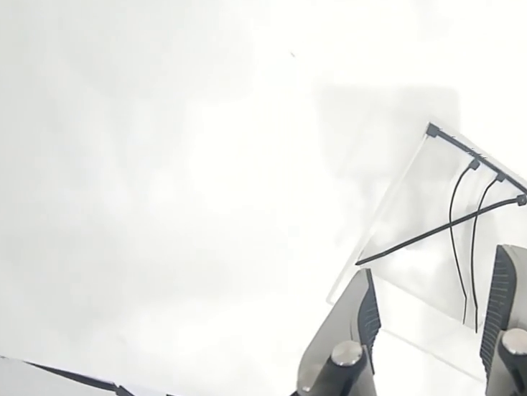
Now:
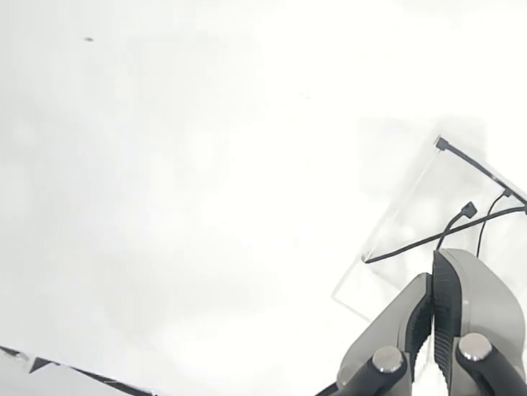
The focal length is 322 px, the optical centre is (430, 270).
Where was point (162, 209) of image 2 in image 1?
[115, 188]
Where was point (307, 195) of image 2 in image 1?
[287, 173]
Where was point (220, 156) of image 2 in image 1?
[183, 127]
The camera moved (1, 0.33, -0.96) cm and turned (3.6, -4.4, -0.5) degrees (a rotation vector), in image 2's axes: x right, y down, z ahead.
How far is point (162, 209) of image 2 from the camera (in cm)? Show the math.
Same point in image 1: (115, 188)
Lens distortion: small
Without the rotation = (115, 188) rotated by (-3.6, 4.4, 0.5) degrees = (164, 212)
Shift in y = 212 - 209 = 3 px, too small to triangulate
Depth ~ 19.5 cm
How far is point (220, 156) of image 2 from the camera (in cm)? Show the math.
Same point in image 1: (183, 127)
Lens distortion: small
Without the rotation = (183, 127) rotated by (-3.6, 4.4, 0.5) degrees = (227, 155)
Shift in x = 227 - 220 = 7 px, too small to triangulate
Depth ~ 18.0 cm
